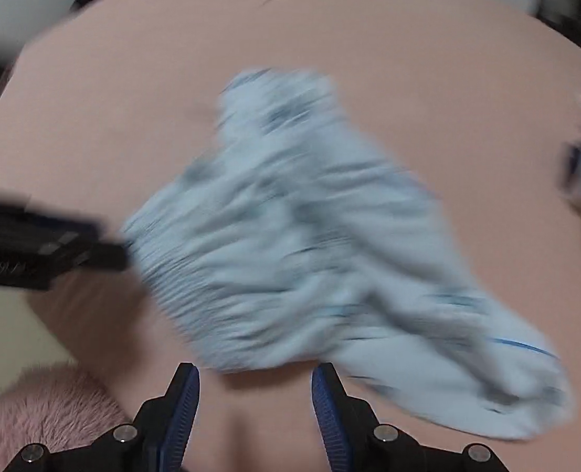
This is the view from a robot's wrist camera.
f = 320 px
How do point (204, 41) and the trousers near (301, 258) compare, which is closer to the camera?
trousers near (301, 258)
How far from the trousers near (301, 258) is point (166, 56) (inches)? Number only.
8.3
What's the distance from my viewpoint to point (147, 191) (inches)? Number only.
6.5
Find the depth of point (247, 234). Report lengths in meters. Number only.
0.142
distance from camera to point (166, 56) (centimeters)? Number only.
22.5
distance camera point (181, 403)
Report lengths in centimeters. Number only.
7.9
